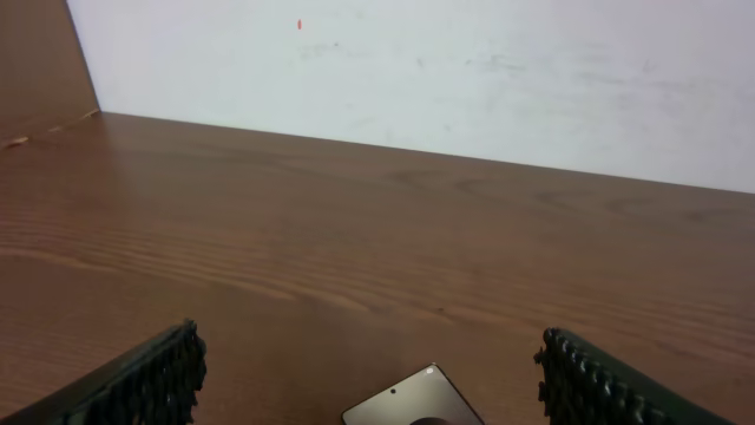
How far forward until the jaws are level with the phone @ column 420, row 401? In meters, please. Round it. Around 0.10 meters
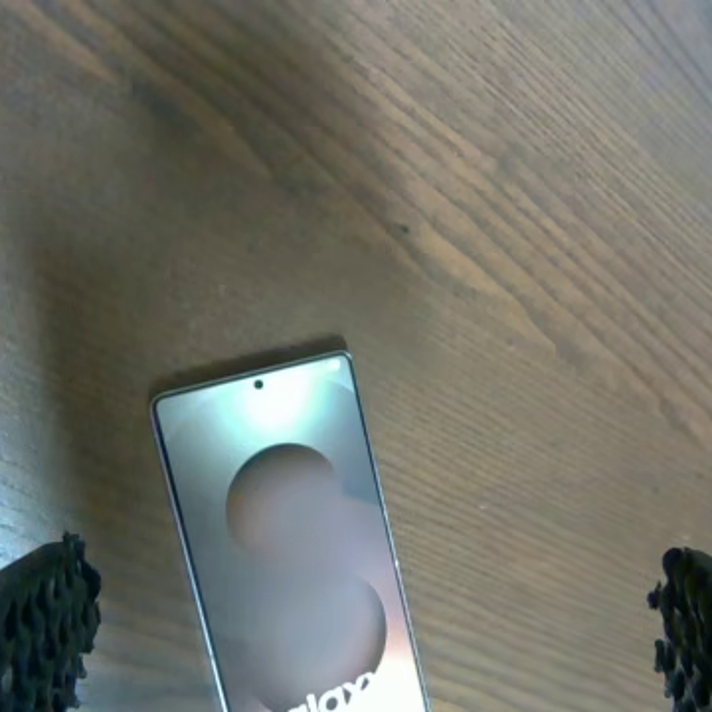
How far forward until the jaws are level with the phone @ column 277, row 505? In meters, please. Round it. Around 0.12 meters
